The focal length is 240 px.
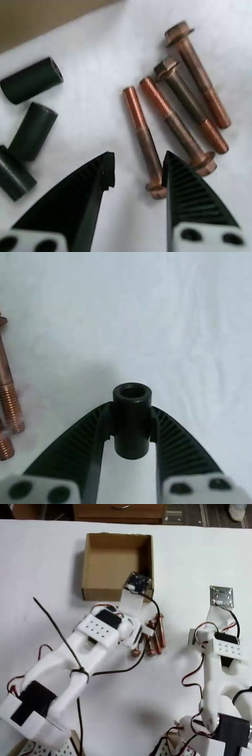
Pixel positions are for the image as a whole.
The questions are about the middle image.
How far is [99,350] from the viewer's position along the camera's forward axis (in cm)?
15.0

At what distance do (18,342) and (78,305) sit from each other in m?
0.04

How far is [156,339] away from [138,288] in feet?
0.11

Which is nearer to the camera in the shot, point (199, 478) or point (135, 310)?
point (199, 478)

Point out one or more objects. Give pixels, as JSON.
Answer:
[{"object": "sleeve", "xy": [132, 395]}]

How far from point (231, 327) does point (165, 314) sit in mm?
42

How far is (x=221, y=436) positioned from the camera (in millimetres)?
145

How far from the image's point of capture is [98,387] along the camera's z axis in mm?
150

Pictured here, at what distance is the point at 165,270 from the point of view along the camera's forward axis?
0.479 feet

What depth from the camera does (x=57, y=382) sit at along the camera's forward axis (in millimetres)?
152

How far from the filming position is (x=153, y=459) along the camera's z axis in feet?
0.50

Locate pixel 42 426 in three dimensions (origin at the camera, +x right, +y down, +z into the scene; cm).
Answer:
(-5.2, 3.1, 15.3)

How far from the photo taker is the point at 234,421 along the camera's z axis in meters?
0.14

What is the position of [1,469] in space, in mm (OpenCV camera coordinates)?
(-78, 57, 154)

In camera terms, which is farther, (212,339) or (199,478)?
(212,339)

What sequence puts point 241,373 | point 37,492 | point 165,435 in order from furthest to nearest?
point 241,373
point 165,435
point 37,492

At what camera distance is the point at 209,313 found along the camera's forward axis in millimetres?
144
